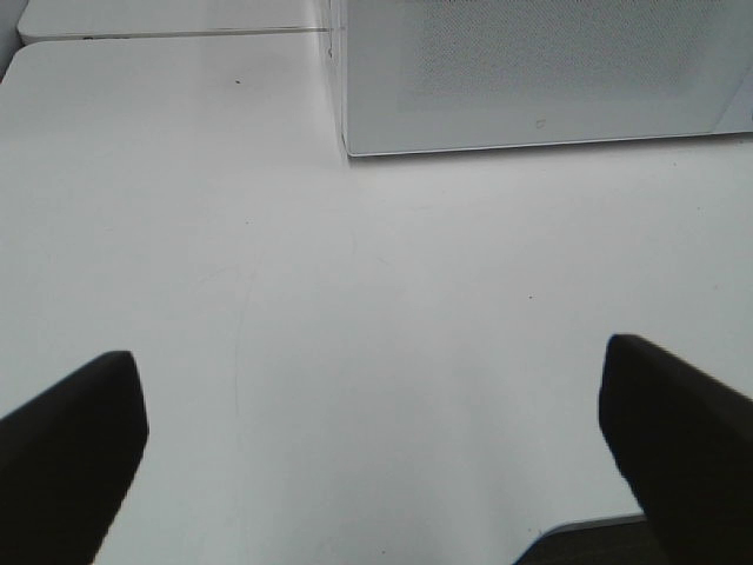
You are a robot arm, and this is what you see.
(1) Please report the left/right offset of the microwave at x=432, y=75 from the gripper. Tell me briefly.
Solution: Maybe 5 cm right.
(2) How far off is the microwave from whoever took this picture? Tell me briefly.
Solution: Estimated at 47 cm.
